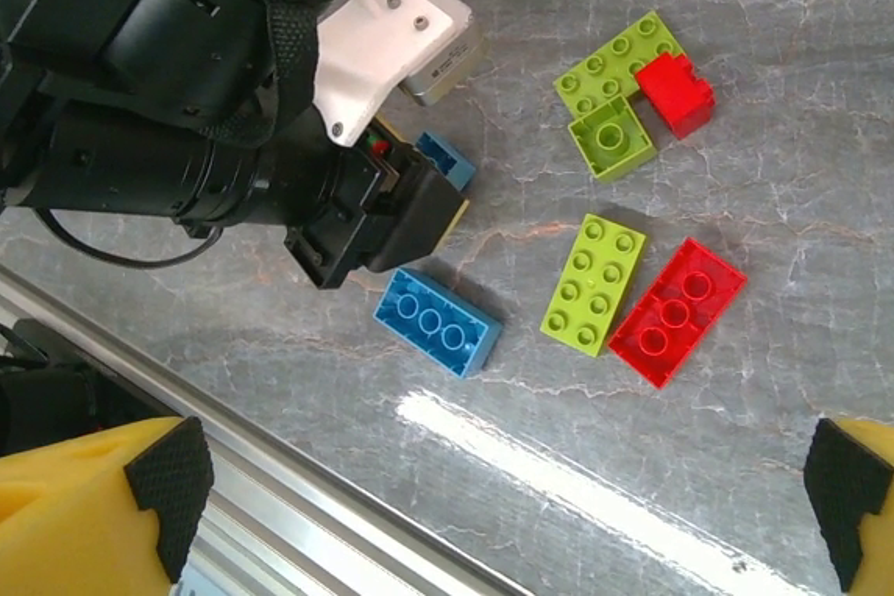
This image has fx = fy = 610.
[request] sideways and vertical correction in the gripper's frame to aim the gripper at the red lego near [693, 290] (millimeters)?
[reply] Right by 87 millimeters, down by 81 millimeters.
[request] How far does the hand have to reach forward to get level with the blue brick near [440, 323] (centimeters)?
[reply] 19.7 centimeters.
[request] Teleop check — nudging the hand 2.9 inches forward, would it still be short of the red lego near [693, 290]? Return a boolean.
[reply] True
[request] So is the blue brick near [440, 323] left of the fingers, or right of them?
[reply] Left.
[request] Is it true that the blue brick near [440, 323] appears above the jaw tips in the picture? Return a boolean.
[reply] True.
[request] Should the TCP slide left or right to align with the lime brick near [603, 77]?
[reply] Right.
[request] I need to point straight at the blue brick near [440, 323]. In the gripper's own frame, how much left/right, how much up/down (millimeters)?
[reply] Left by 34 millimeters, down by 120 millimeters.
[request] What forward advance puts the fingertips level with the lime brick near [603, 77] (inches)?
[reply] 9.8 inches.
